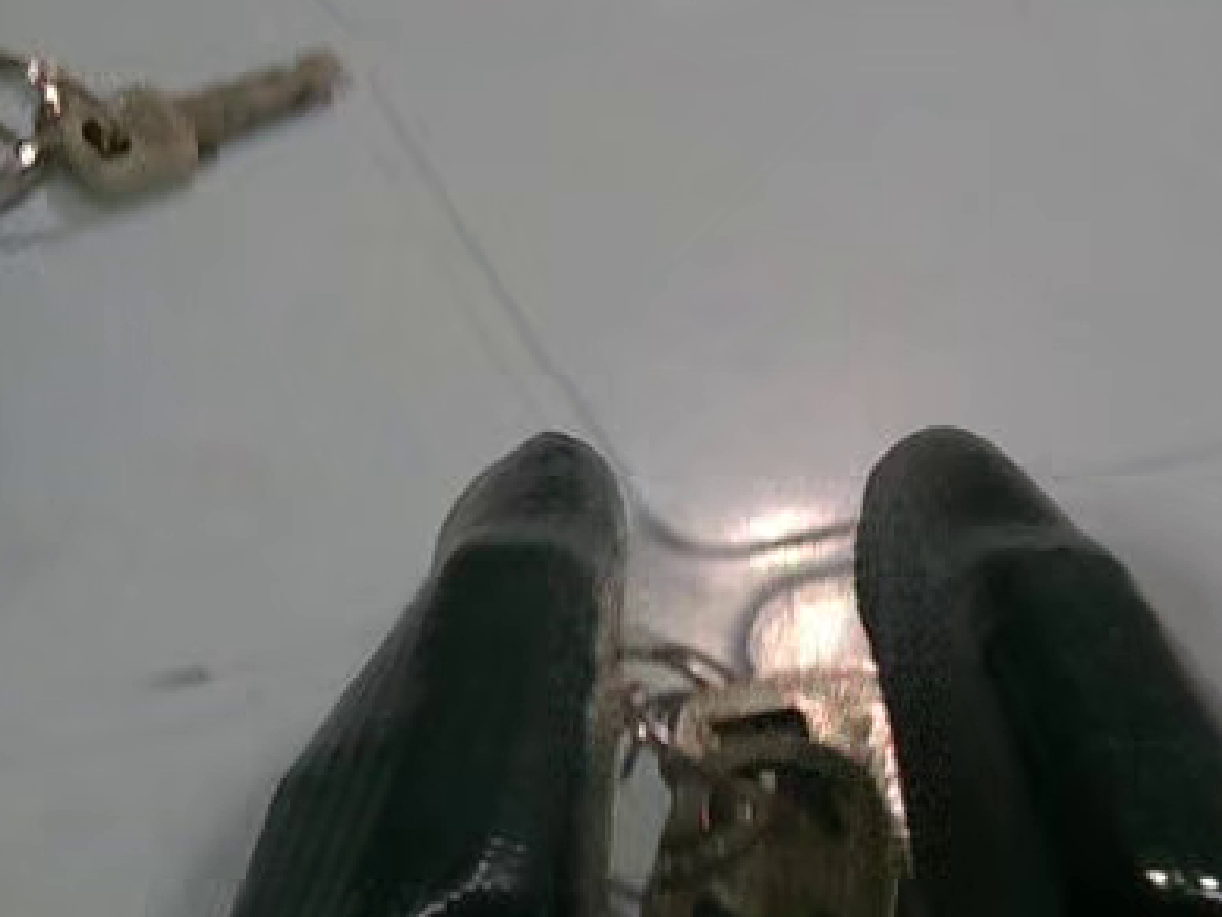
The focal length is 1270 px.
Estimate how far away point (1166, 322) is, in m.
0.173
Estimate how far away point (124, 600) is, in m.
0.135
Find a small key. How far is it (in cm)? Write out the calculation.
Pixel: (140, 140)
Edge pixels: (53, 155), (314, 109)
Size in pixels = √((314 − 53)² + (155 − 109)²) = 265 px
True size ≈ 3.7 cm
Distance from the camera = focal length × true size / size in pixels = 1270 × 3.7 / 265 = 17.7 cm
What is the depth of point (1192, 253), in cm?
18.3
